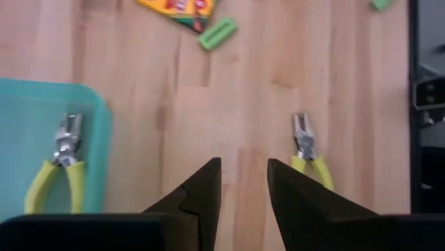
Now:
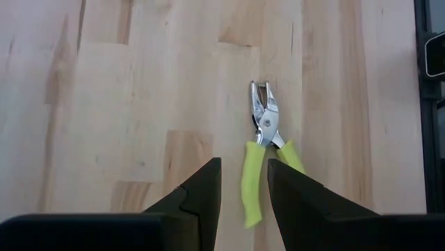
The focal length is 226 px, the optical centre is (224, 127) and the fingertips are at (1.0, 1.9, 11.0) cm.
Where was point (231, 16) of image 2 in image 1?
[279, 63]
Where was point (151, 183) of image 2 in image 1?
[229, 187]
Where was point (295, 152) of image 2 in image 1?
[324, 164]
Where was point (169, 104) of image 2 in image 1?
[239, 130]
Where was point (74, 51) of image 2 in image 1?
[173, 92]
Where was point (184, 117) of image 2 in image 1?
[249, 139]
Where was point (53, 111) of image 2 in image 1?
[162, 136]
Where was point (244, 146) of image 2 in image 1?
[289, 159]
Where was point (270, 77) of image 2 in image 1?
[307, 109]
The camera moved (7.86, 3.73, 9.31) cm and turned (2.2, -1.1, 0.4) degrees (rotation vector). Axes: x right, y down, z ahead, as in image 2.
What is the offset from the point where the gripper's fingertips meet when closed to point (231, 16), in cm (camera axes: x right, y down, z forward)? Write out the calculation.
Same point in image 1: (279, 63)
Lens distortion: small
Without the rotation = (279, 63) rotated by (-2.2, 1.1, -0.4) degrees = (283, 72)
Disparity in y = 72 - 16 = 56 px
Pixels from centre = 72 - 127 = -55 px
Depth = (focal length · move down - pixels from centre · move ahead) / disparity = (226 · 3.73 - (-55) · 9.31) / 56 = (842.98 - (-512.05)) / 56 = 1355.03 / 56 = 24.2 cm
Right of the camera = (x - centre x) · depth / focal length = (231 - 224) · 24.2 / 226 = 0.7 cm
Down from the camera = (y - centre y) · depth / focal length = (16 - 127) · 24.2 / 226 = -11.9 cm
From the fingertips = (right, down, depth) - fingertips = (0.7, -11.9, 24.2) - (1.0, 1.9, 11.0) = (-0.3, -13.8, 13.2) cm
Between the fingers? no
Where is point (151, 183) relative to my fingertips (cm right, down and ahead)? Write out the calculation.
Same point in image 1: (229, 187)
Lens distortion: small
Without the rotation = (229, 187) rotated by (-2.2, 1.1, -0.4) degrees = (234, 196)
Disparity in x = 234 - 151 = 83 px
Pixels from centre = 234 - 224 = 10 px
Depth = (focal length · move right - pixels from centre · move ahead) / disparity = (226 · 7.86 - 10 · 9.31) / 83 = (1776.36 - 93.1) / 83 = 1683.26 / 83 = 20.3 cm
Right of the camera = (x - centre x) · depth / focal length = (151 - 224) · 20.3 / 226 = -6.6 cm
Down from the camera = (y - centre y) · depth / focal length = (183 - 127) · 20.3 / 226 = 5.0 cm
From the fingertips = (right, down, depth) - fingertips = (-6.6, 5.0, 20.3) - (1.0, 1.9, 11.0) = (-7.6, 3.1, 9.3) cm
Between the fingers? no
